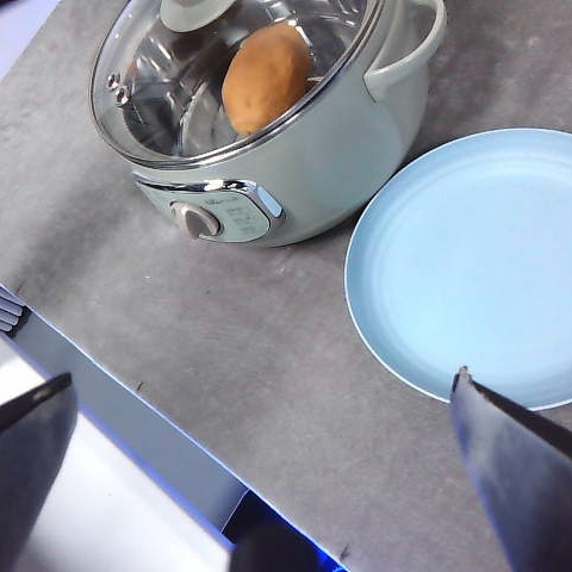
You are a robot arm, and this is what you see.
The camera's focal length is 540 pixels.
**Counting pixel columns from the left edge, does the lid @ <159, 113> come after the middle column?**
no

**Would pushing the lid @ <159, 113> toward the gripper mean moving it rightward in the camera's view?**
yes

